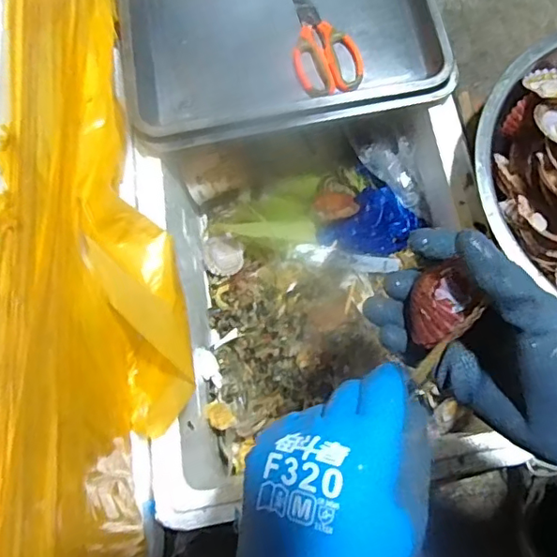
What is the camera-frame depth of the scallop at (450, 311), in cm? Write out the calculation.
Opposite edges: (446, 260), (446, 342)
Physical size across the view ~ 5.1 cm
Size in pixels = 342 - 260 = 82 px
Focal length ~ 550 px
Depth = focal length * physical size / size in pixels = 550 * 5.1 / 82 = 34.2 cm
